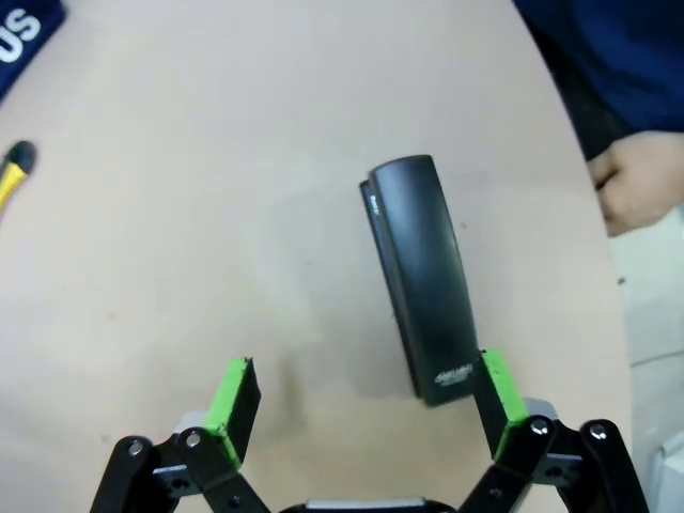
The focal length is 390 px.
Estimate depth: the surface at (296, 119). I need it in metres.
About 0.217 metres from the camera.
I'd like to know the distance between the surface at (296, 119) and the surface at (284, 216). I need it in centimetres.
approx 5.9 centimetres
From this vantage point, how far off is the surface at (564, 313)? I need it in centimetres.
Depth: 20.2 centimetres.
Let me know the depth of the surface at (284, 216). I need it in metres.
Roughly 0.211 metres.
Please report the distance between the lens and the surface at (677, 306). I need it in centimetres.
Close to 113.4 centimetres.
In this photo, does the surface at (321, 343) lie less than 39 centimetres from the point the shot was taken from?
Yes
